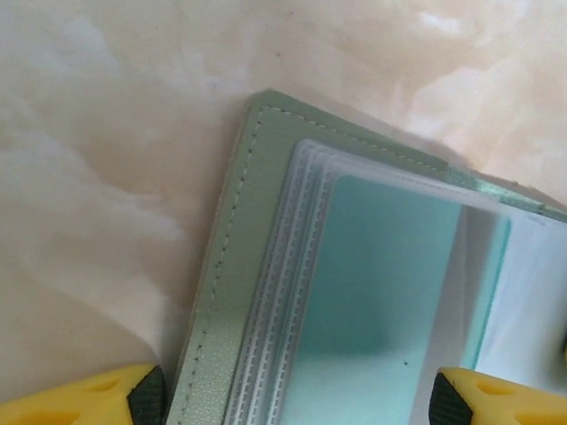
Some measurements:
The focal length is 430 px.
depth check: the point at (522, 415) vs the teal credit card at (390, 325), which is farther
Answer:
The teal credit card at (390, 325) is further away.
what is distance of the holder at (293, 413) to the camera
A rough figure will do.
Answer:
The depth is 10 cm.
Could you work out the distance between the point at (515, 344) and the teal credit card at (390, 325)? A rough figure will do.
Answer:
Close to 6 cm.
